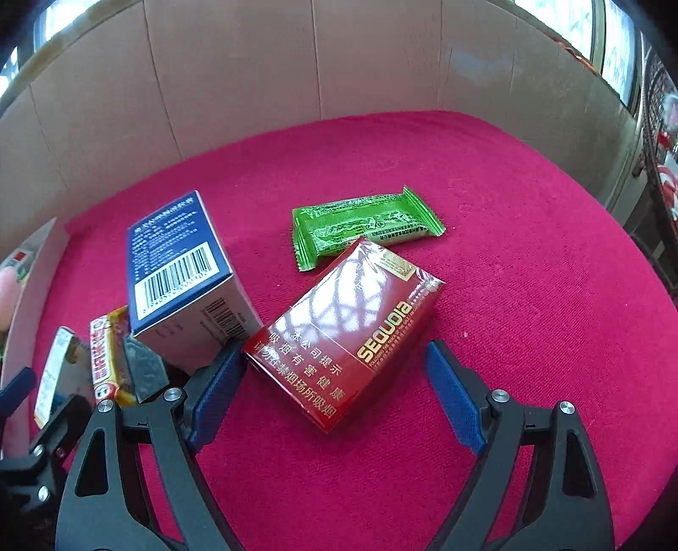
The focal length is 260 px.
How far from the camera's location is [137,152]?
0.773 ft

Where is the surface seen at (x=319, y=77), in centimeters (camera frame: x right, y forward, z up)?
(-2.0, 25.9, 25.3)

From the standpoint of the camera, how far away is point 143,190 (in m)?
0.24

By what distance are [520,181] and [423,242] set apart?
16.2 centimetres

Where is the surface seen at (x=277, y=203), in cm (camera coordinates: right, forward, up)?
(-4.5, 19.4, 5.8)

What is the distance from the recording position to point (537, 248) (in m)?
0.15

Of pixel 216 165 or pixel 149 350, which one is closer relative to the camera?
pixel 149 350

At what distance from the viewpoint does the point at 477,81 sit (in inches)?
11.98

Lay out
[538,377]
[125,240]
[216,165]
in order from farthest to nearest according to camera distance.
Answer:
[216,165] > [125,240] > [538,377]

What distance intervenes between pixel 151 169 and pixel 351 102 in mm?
284

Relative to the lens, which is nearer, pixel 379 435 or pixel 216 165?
pixel 379 435

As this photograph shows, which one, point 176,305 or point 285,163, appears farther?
point 285,163

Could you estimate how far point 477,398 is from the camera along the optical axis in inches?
2.75

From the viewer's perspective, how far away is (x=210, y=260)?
9.2cm

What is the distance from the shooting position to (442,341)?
10.5cm

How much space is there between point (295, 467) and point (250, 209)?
175 millimetres

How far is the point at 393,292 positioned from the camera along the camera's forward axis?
11.3 centimetres

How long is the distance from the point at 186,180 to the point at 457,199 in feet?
0.88

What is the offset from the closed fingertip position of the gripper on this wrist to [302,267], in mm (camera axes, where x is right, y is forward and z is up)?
(-20, 19, 43)

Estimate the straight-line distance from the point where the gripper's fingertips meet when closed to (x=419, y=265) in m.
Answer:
0.07

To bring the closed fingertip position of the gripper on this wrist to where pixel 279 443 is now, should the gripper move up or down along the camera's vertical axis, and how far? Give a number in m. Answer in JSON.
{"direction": "down", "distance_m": 0.034}

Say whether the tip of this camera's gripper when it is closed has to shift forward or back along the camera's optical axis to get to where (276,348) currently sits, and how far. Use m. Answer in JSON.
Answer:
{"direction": "back", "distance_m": 0.028}

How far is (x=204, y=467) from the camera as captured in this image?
0.09 meters

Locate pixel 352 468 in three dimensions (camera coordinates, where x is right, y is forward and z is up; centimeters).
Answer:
(0.7, 8.6, -7.8)

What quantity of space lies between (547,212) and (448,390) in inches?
8.10

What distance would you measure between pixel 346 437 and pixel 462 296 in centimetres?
9.5

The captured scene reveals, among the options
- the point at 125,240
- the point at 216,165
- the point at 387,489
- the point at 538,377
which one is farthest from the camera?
the point at 216,165
